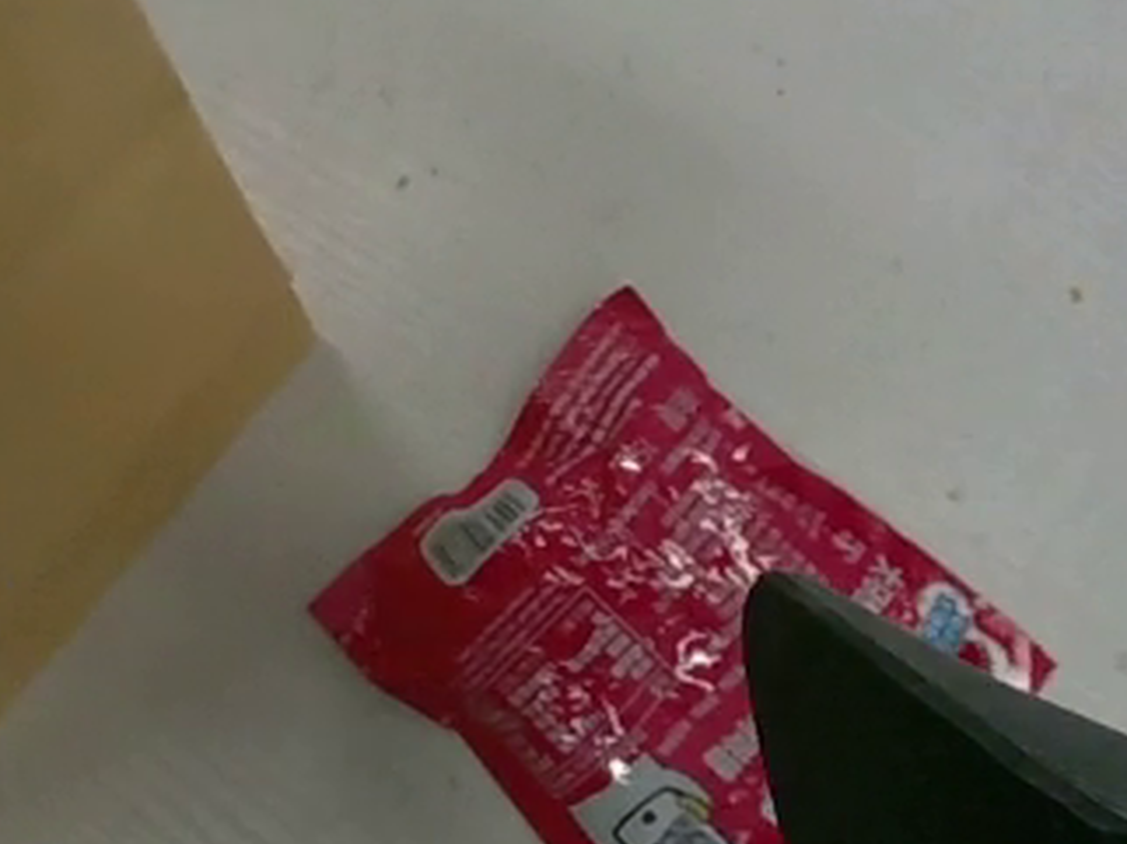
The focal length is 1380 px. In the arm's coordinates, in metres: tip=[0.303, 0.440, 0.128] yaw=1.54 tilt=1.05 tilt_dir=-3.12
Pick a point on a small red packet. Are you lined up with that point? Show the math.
Small red packet: at (659, 635)
Where the gripper would land if lowered vertically: (417, 639)
Offset right in the picture ≈ 0.043 m
Offset up in the picture ≈ 0.000 m
Picture right, in the arm's axes = (cos(yaw), sin(yaw)) = (cos(1.54), sin(1.54)) = (0.031, 1.000)
Picture up, in the arm's axes = (-sin(yaw), cos(yaw)) = (-1.000, 0.031)
Move = offset right * picture right + offset up * picture up = 0.043 * (0.031, 1.000) + 0.000 * (-1.000, 0.031) = (0.001, 0.043) m
Target = tip + move = (0.303, 0.440) + (0.001, 0.043) = (0.304, 0.483) m
Distance to move = sqrt(0.001^2 + 0.043^2) = 0.043 m
Lined up (within 0.02 m)? 0.043 >= 0.02, so no
